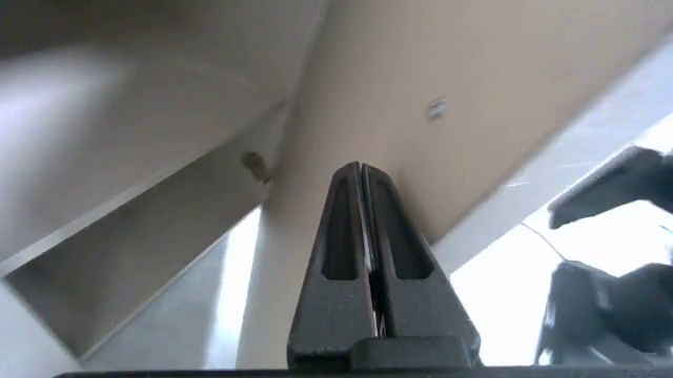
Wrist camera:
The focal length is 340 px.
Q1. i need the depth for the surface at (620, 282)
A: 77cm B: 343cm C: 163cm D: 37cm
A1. D

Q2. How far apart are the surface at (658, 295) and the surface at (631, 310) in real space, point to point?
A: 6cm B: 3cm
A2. B

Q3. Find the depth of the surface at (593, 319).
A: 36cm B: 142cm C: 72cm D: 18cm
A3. A

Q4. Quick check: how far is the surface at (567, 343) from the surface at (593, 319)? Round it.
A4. 4cm

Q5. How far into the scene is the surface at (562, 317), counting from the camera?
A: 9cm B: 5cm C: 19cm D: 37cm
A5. D

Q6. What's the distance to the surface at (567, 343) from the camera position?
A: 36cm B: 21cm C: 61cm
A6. A

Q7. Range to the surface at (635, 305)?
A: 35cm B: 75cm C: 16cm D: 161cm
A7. A

